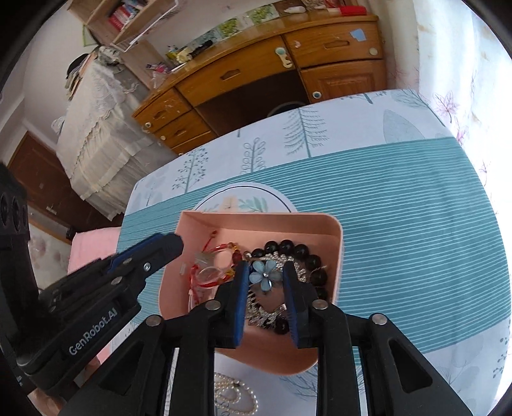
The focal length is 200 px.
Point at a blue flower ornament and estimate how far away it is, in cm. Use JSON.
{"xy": [265, 273], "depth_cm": 17.6}
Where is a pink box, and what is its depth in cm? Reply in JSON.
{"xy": [264, 350], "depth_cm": 15.6}
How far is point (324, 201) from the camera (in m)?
0.203
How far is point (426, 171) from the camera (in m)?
0.161
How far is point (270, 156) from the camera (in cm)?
26.4
